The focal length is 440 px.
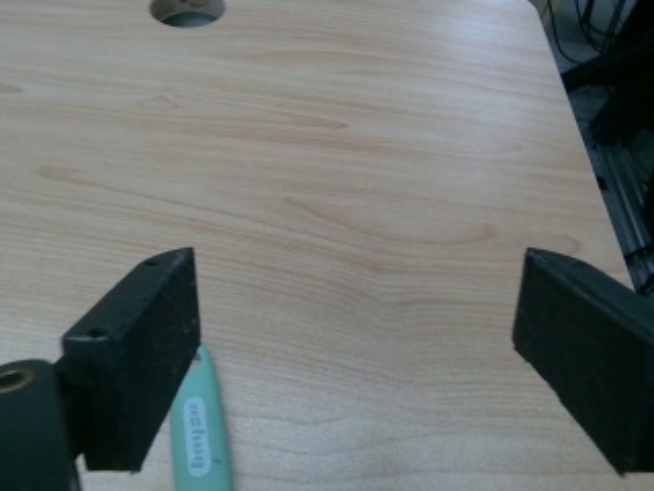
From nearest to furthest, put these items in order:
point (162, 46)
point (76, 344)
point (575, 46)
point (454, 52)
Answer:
point (76, 344)
point (162, 46)
point (454, 52)
point (575, 46)

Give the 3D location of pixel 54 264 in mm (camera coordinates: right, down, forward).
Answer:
(-112, 8, 179)

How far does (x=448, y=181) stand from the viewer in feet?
0.75

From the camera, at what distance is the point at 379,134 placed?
242 millimetres

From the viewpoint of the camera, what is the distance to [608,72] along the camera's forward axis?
102.4cm

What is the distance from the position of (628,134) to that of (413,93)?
112.1 cm

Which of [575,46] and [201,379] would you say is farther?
[575,46]

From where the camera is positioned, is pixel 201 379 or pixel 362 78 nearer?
pixel 201 379

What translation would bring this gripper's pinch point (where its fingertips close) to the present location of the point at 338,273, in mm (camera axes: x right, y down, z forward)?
(-2, 3, 78)

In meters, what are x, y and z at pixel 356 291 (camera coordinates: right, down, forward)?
(0.012, 0.019, 0.187)

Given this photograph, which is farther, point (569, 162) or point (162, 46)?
point (162, 46)

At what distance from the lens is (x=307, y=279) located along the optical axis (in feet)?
0.62

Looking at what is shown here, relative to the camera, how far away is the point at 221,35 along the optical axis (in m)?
0.28

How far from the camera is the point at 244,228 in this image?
7.82 inches

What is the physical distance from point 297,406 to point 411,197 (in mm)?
114

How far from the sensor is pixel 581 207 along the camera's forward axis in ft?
0.75

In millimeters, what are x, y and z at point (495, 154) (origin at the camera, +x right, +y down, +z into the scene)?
(92, -50, 243)

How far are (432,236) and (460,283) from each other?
26mm

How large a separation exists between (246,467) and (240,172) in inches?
5.15

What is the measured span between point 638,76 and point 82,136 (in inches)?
47.35

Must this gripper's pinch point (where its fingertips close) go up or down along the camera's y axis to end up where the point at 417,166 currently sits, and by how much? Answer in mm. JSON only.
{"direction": "up", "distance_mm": 49}

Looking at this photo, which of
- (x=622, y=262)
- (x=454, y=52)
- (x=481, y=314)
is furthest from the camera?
(x=454, y=52)

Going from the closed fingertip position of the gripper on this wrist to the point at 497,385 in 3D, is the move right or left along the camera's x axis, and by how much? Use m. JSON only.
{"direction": "right", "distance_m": 0.058}

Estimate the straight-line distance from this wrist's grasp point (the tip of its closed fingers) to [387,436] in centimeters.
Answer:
7.4

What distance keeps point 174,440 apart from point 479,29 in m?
0.32

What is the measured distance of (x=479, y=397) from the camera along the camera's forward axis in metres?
0.17

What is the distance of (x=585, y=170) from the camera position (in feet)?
0.80
